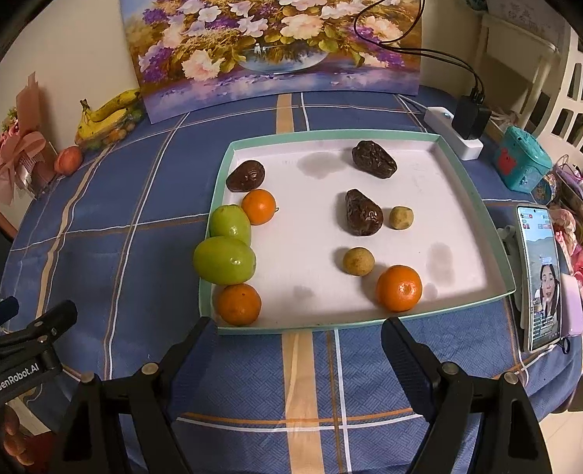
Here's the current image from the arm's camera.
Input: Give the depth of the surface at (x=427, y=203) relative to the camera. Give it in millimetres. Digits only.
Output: 237
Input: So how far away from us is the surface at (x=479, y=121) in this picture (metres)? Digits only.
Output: 0.235
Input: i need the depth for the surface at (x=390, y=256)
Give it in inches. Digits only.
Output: 8.3
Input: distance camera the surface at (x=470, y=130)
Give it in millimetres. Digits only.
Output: 251
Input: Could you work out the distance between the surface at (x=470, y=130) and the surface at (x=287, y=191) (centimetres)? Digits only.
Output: 28.6
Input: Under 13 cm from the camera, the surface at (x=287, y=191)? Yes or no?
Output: no
